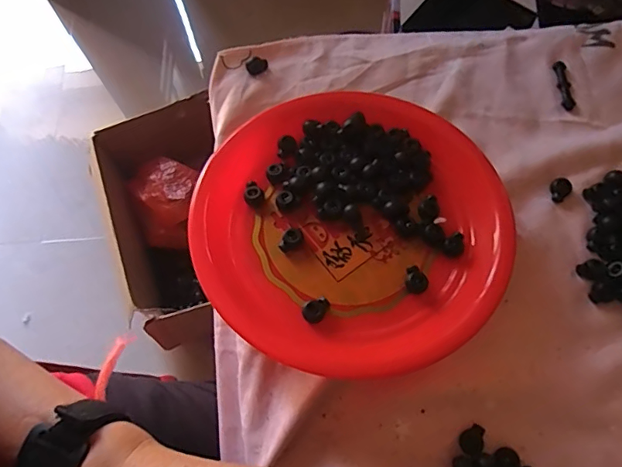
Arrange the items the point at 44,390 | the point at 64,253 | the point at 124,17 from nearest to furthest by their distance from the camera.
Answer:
the point at 44,390 → the point at 64,253 → the point at 124,17

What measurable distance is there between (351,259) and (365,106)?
15.3cm

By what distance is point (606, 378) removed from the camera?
1.249ft

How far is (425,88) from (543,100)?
116 mm

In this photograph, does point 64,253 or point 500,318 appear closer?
point 500,318

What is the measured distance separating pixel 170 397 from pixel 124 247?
504 mm

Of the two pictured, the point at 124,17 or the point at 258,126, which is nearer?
the point at 258,126

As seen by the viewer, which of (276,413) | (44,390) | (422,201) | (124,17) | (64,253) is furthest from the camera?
(124,17)

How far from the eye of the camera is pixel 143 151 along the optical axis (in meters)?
0.851

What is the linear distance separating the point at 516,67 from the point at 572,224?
0.565 ft

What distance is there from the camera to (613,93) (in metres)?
0.470

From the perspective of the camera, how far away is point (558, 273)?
1.346 ft

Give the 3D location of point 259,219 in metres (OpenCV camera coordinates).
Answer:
(-0.045, -0.012, 0.415)

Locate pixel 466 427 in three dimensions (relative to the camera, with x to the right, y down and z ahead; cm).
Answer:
(12.1, 15.1, 36.9)

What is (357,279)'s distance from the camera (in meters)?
0.390

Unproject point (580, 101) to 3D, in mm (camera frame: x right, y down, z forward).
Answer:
(266, -130, 468)

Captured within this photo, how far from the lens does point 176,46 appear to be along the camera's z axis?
1371 millimetres

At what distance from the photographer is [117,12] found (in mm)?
1238

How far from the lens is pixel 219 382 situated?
0.417m

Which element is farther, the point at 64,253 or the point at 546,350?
the point at 64,253

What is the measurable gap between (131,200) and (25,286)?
0.959ft

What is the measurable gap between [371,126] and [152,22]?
1.080 m

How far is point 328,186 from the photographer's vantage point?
1.354ft
